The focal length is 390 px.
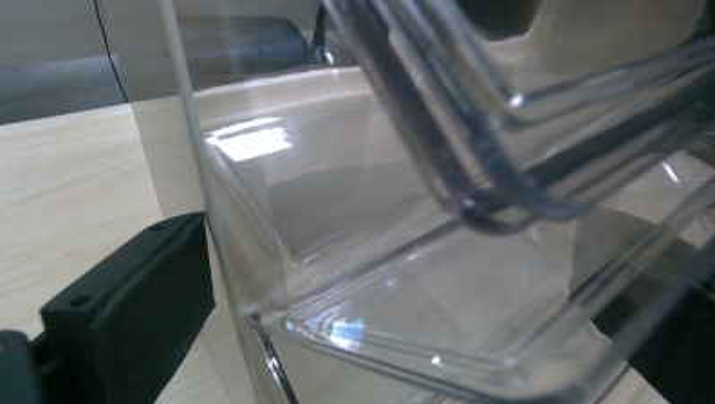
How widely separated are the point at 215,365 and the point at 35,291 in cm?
12.3

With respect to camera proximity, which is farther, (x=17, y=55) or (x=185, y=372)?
(x=17, y=55)

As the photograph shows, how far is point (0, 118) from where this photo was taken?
1.236 metres

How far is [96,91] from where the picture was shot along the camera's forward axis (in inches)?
54.20

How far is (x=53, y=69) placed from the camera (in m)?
1.308

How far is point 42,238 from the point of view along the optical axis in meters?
0.257

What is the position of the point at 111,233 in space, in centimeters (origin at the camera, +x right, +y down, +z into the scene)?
(-17.2, 2.2, 26.9)

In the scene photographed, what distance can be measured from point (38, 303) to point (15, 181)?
12.4 centimetres

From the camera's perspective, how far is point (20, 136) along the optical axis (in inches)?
12.94

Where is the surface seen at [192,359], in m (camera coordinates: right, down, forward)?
(-0.091, 0.087, 0.214)

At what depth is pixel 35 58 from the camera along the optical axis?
4.045 feet

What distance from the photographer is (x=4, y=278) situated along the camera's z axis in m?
0.233

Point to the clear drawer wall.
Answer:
[421, 284]

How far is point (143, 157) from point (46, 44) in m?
1.264

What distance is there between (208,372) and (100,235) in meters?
0.131

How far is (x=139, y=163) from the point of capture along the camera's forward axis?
324mm

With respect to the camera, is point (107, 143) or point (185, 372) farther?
point (107, 143)
